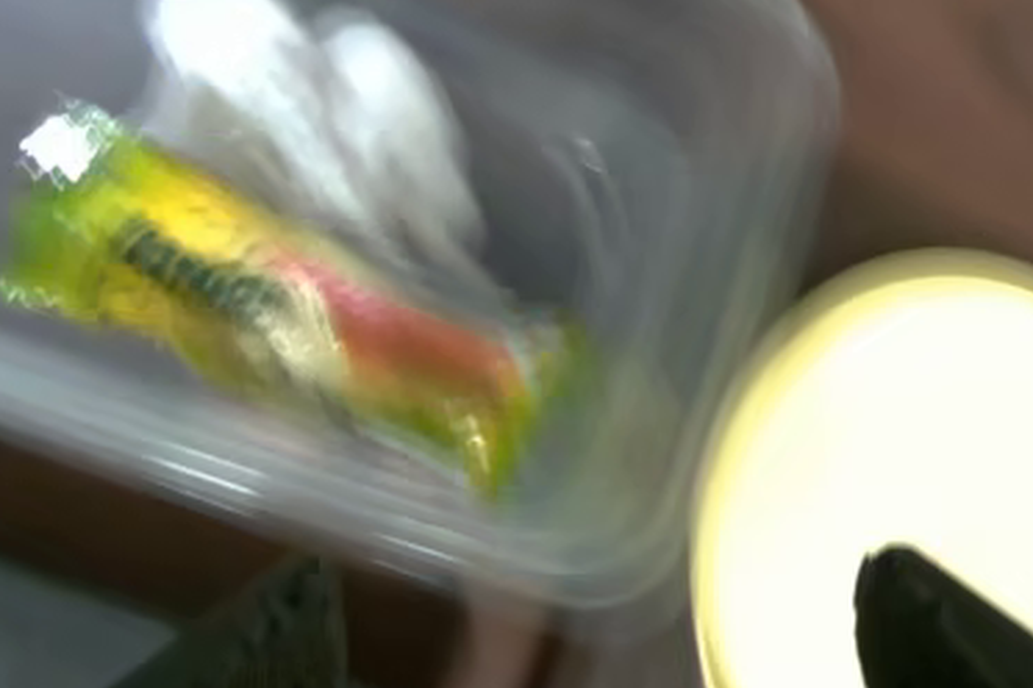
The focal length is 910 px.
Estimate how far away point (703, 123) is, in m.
0.29
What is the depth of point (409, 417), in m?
0.23
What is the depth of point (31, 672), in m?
0.22
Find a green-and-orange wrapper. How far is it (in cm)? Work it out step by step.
Position in the image: (151, 256)
Edge pixels: (234, 389), (309, 228)
Span in the image = √((309 - 234)² + (389 - 228)²) = 178 px
True span ≈ 4.3 cm
Distance = focal length × true span / span in the image = 910 × 4.3 / 178 = 22.0 cm
